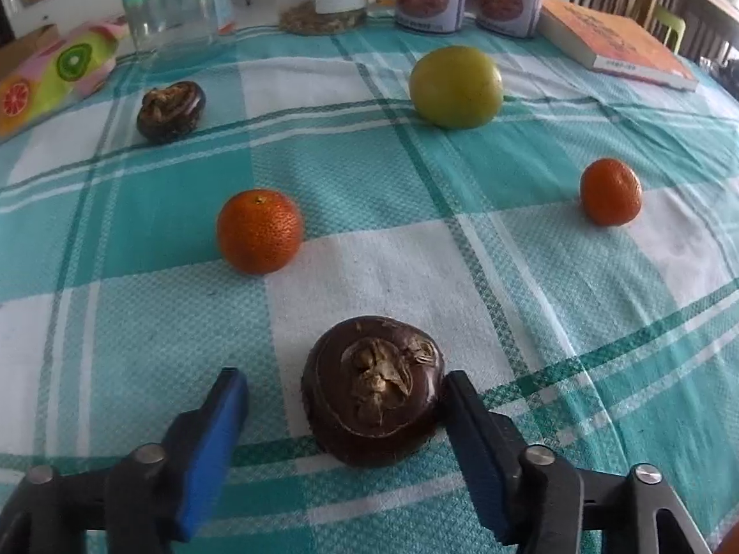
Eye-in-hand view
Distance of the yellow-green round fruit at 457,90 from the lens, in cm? About 18.0 centimetres
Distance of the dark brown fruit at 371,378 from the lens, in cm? About 10.3 centimetres
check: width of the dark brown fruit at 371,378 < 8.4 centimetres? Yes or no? Yes
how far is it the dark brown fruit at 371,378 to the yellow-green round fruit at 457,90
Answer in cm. About 15.4 centimetres
